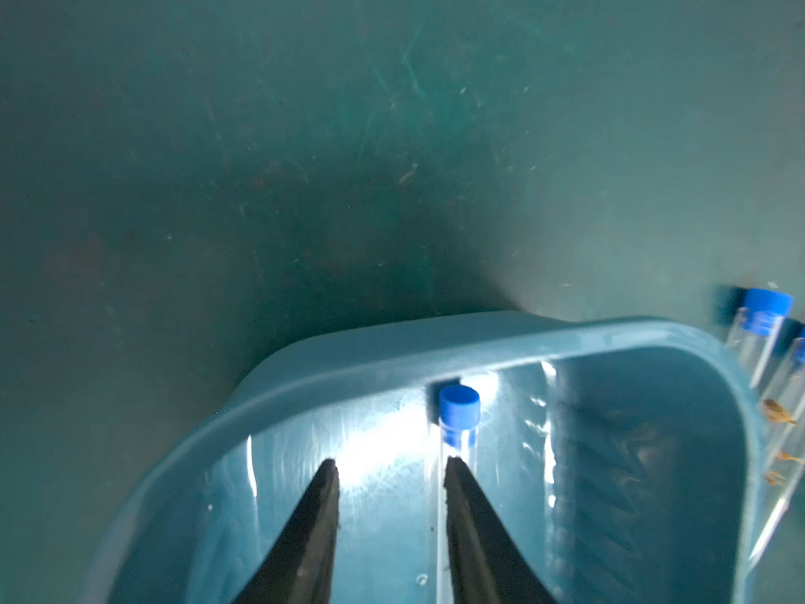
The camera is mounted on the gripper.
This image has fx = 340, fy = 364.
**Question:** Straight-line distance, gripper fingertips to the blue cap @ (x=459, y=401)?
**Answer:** 1.5 in

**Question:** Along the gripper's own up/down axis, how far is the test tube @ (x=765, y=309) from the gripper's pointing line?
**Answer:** up: 0.2 in

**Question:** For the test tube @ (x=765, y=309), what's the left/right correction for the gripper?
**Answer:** right: 7.2 in

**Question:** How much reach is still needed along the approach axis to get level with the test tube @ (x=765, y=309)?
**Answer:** 3.2 in

